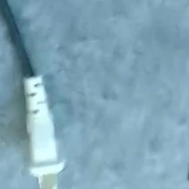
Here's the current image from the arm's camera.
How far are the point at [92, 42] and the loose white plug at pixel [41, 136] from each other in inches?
Just about 1.8 inches.

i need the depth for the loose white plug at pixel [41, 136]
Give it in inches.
It's about 6.6 inches away.

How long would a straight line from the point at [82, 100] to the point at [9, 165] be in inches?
Around 2.0 inches.

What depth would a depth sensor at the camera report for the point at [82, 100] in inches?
6.8 inches from the camera.

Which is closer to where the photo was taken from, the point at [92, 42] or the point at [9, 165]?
That would be the point at [92, 42].

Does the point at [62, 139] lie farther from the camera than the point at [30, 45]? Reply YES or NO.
YES

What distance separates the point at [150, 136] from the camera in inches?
I'd estimate 7.3 inches.

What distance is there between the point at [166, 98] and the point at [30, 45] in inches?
Around 2.4 inches, point to point.

